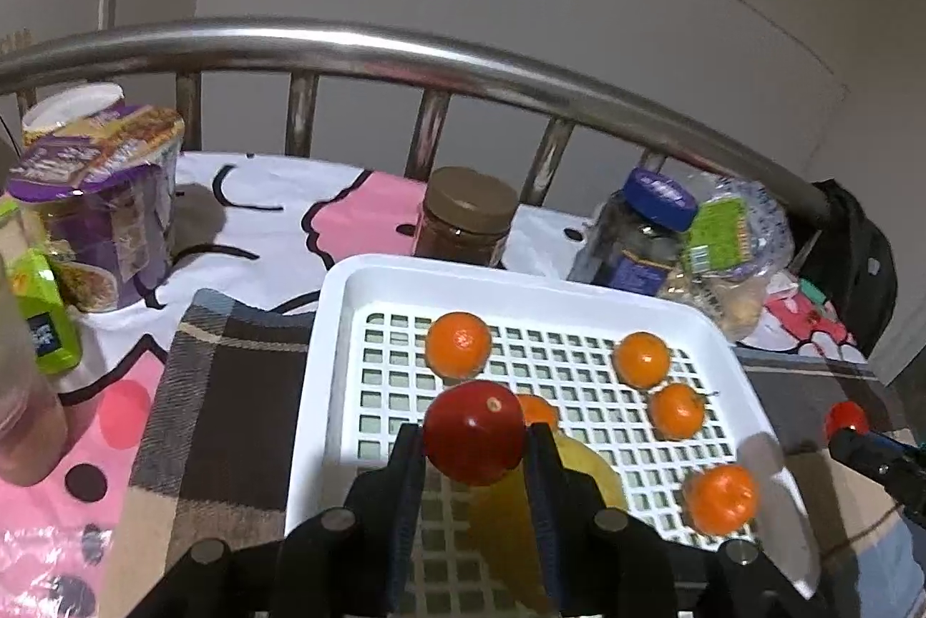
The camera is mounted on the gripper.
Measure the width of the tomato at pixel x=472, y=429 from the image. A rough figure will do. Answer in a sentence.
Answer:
The tomato at pixel x=472, y=429 is roughly 3 centimeters across.
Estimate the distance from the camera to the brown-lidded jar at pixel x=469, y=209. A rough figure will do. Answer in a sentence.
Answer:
In this image, the depth of the brown-lidded jar at pixel x=469, y=209 is roughly 30 centimeters.
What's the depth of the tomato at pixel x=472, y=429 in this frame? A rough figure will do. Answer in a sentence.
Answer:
Seen from the camera, the tomato at pixel x=472, y=429 lies at a depth of 11 centimeters.
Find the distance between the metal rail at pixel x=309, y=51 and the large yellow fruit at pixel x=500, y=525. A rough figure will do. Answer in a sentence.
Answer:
The segment joining the metal rail at pixel x=309, y=51 and the large yellow fruit at pixel x=500, y=525 has a length of 43 centimeters.
